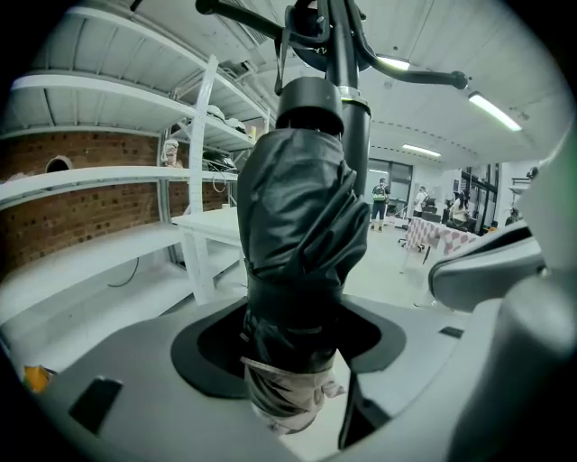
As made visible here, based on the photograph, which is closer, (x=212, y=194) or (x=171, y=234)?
(x=171, y=234)

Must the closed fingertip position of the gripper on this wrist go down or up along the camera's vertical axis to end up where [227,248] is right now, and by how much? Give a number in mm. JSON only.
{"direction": "down", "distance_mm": 184}

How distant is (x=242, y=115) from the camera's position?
4.440 ft

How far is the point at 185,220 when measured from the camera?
0.534 meters

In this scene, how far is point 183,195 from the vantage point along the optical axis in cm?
126.3

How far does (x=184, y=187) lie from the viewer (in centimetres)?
125.1

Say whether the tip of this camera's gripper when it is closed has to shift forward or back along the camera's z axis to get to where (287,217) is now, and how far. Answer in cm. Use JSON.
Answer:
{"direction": "back", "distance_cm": 2.8}

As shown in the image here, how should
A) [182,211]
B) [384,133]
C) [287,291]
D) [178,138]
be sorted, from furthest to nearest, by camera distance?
[384,133]
[182,211]
[178,138]
[287,291]

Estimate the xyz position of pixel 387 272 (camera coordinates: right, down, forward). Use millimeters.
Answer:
(1384, 614, 1659)

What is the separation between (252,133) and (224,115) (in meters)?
0.467

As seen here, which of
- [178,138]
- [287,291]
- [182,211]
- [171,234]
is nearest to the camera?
[287,291]

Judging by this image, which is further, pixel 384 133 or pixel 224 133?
pixel 384 133

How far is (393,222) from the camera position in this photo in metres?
4.397

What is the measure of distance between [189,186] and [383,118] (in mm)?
3865

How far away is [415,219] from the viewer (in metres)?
1.323

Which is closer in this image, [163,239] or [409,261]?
[163,239]

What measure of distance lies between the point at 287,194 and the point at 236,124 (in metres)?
1.536

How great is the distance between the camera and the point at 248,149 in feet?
5.097

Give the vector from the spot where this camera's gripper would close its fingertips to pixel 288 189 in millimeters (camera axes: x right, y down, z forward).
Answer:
(-9, -78, -26)

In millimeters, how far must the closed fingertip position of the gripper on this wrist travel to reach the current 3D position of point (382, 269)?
2158

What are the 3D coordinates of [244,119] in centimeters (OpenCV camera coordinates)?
(-59.7, -144.2, 145.6)

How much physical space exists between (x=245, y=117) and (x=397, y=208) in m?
5.441

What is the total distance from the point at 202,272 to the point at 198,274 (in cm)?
33.1

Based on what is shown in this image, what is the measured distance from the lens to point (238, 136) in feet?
3.576

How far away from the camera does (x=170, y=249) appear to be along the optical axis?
43.53 inches

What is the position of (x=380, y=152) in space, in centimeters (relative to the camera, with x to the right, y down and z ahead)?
(310.5, -264.3, 385.2)

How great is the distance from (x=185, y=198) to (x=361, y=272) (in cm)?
235.1
